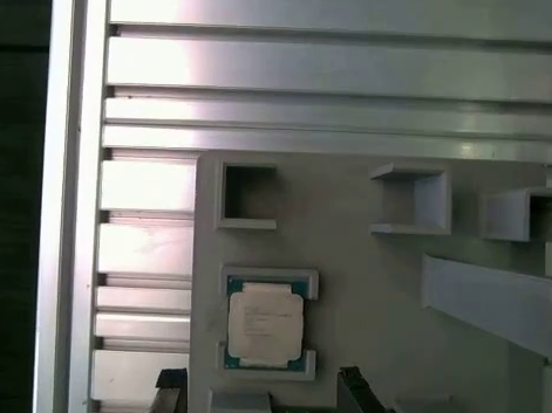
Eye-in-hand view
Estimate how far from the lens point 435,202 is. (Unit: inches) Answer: I'd say 10.4 inches.
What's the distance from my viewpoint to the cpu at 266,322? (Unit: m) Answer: Maybe 0.270 meters.
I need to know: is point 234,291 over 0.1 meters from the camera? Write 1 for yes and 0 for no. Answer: 1
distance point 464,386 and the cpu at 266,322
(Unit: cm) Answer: My estimate is 13.1 centimeters.
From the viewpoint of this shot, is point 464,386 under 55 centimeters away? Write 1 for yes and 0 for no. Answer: 1
